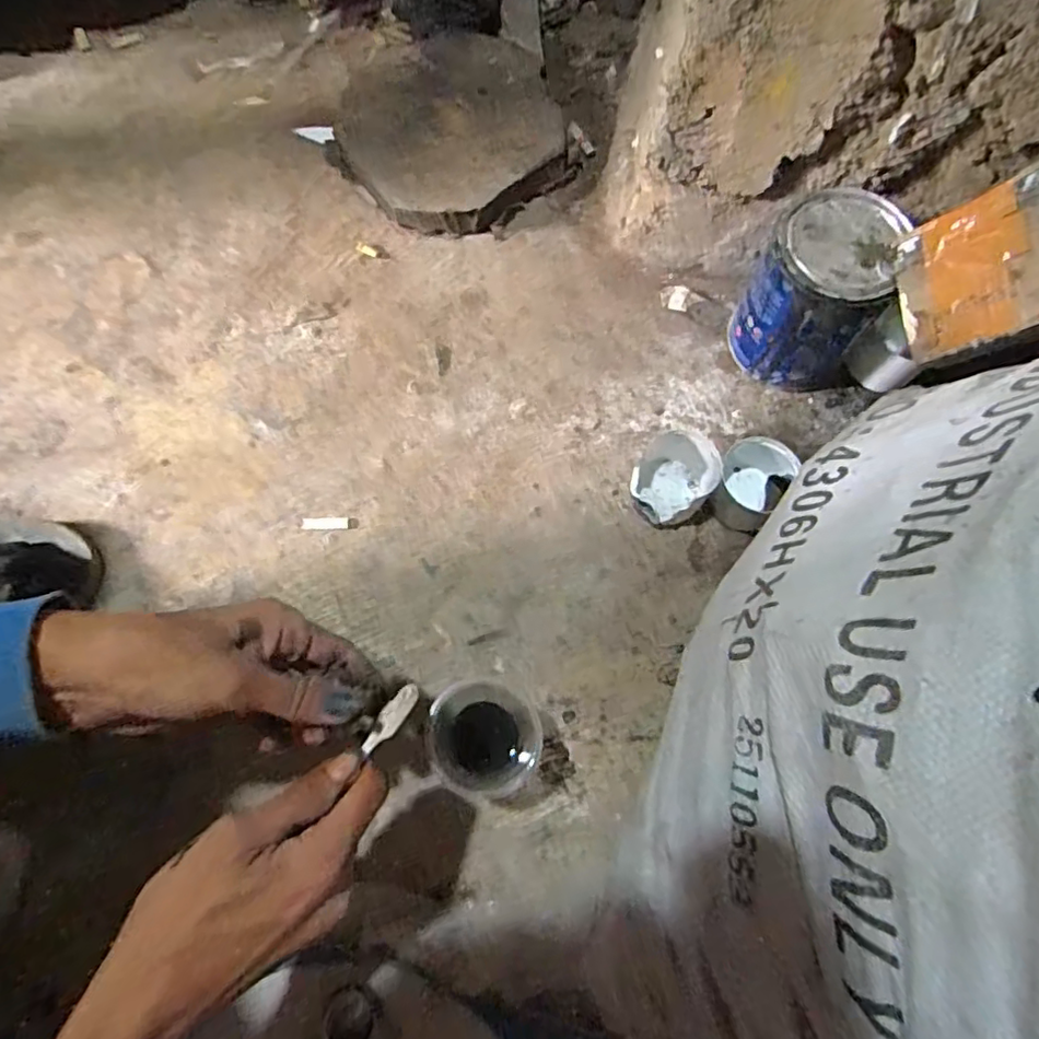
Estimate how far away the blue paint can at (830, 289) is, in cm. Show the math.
Edge pixels: (872, 192), (768, 384)
Actual size ≈ 18.5 cm
Size in pixels = √((872 − 768)² + (384 − 192)²) = 218 px
Focal length ≈ 640 px
Distance from the camera = focal length × actual size / size in pixels = 640 × 18.5 / 218 = 54.3 cm
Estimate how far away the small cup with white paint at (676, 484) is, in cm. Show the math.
Edge pixels: (674, 428), (674, 527)
Actual size ≈ 8.2 cm
Size in pixels = 527 − 428 = 99 px
Distance from the camera = focal length × actual size / size in pixels = 640 × 8.2 / 99 = 53.0 cm
